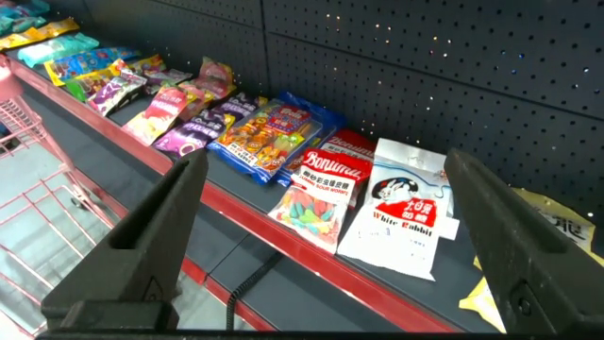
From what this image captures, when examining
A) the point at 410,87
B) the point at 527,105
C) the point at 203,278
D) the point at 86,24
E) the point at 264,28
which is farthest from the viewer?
the point at 86,24

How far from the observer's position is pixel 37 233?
1.107 metres

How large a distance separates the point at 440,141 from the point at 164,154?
0.548 meters

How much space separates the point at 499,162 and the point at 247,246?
0.684m

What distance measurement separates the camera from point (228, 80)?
0.830 meters

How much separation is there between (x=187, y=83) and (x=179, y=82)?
5.8cm

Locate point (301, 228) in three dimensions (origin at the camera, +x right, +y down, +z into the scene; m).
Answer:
(-0.004, 0.090, 0.501)

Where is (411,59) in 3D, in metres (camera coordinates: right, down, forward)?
(0.184, -0.193, 0.532)

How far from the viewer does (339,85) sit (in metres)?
0.648

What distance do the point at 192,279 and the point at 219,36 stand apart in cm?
71.9

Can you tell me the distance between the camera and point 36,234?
1107 mm

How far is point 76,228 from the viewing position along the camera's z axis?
43.96 inches

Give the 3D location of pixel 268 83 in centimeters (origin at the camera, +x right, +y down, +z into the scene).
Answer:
(-8.8, -21.9, 76.4)

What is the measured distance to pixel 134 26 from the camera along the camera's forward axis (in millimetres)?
964

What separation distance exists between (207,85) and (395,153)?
0.534 meters

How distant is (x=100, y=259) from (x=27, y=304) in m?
1.257

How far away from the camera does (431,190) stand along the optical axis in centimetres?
49.4

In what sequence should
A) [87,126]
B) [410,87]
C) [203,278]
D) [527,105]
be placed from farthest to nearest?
1. [87,126]
2. [203,278]
3. [410,87]
4. [527,105]

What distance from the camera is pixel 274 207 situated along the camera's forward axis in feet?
1.769

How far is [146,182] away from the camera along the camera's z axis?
114.1 cm

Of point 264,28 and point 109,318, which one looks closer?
point 109,318

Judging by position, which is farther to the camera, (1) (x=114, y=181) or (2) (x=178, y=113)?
(1) (x=114, y=181)

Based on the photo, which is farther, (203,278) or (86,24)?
(86,24)
